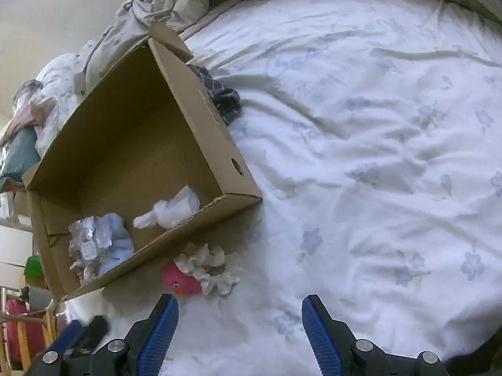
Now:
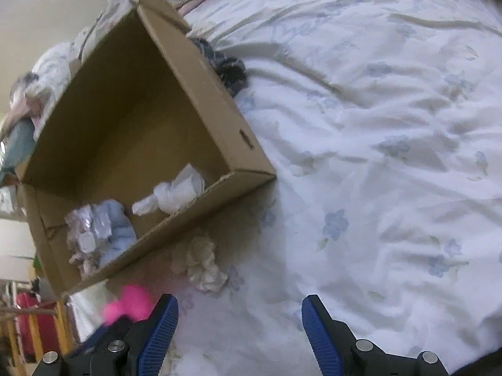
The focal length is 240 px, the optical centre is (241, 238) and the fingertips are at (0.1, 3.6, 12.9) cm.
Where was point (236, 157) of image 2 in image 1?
[228, 182]
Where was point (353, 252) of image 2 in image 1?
[327, 265]
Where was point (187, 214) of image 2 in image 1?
[183, 230]
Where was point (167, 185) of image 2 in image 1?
[166, 203]
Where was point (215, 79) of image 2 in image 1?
[213, 110]
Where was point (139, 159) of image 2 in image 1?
[141, 178]
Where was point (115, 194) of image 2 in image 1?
[117, 208]
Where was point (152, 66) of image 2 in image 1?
[157, 92]
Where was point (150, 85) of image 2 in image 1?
[154, 109]
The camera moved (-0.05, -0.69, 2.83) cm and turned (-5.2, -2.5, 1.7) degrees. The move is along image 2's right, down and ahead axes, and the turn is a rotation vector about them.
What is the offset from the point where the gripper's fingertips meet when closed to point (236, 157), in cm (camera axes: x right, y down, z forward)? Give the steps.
Match in image 1: (228, 182)
Lens distortion: small
Without the rotation = (228, 182) rotated by (5.2, 2.5, -1.7) degrees = (236, 159)
Disparity in y = 159 - 157 = 2 px, too small to triangulate
Estimated depth ≈ 12.5 cm
Right of the camera ≈ -0.3 cm
Down from the camera ≈ -4.4 cm
Offset = (right, down, depth) - fingertips = (-0.3, -4.4, 12.5) - (0.1, 3.6, 12.9) = (-0.4, -8.0, -0.4) cm
Between the fingers? no
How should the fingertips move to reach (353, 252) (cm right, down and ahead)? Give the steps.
Match in image 1: (327, 265)
Lens distortion: too large to triangulate
Estimated depth ≈ 15.5 cm
Right of the camera ≈ 7.9 cm
Down from the camera ≈ 0.9 cm
Offset = (right, down, depth) - fingertips = (7.9, 0.9, 15.5) - (0.1, 3.6, 12.9) = (7.8, -2.7, 2.6) cm
Between the fingers? no
